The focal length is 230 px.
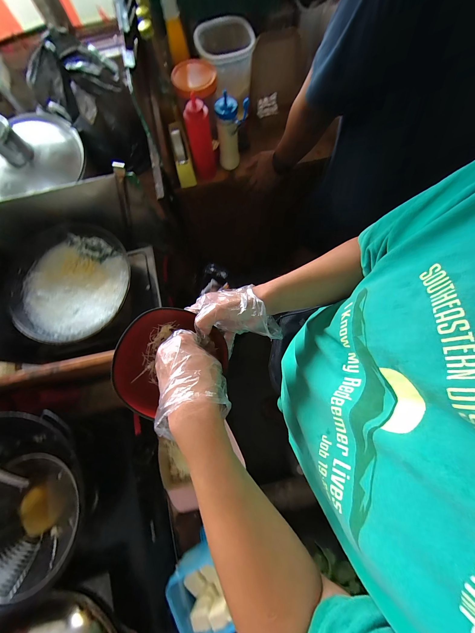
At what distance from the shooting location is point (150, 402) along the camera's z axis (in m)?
0.335

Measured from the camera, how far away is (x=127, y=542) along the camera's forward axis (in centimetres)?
56.3

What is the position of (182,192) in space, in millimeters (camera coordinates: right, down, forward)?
(-196, -441, 820)

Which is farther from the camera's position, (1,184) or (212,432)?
(1,184)

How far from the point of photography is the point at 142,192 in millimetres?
658

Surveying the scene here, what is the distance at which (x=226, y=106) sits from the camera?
0.645 metres

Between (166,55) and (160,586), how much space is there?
1496 millimetres

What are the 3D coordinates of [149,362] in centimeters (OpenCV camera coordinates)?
(-14.5, 7.6, 37.9)

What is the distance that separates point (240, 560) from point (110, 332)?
63.3cm

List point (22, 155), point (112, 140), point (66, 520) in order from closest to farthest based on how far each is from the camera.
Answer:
point (66, 520), point (22, 155), point (112, 140)

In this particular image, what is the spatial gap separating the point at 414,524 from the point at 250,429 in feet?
4.208

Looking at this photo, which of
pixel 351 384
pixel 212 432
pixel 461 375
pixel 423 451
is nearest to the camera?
pixel 461 375

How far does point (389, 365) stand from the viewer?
0.217 m

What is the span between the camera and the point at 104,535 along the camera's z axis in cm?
55.7

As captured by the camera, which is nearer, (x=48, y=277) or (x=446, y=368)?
(x=446, y=368)

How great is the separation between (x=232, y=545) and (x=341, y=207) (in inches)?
39.32

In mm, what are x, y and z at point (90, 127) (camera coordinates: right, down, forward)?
(-427, -550, 669)

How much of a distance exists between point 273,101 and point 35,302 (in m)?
1.037

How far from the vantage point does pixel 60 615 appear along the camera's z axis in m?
0.459

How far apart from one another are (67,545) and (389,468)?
2.094ft

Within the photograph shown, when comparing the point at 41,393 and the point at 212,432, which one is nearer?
the point at 212,432

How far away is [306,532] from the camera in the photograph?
96.5 centimetres

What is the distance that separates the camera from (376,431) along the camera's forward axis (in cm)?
20.8
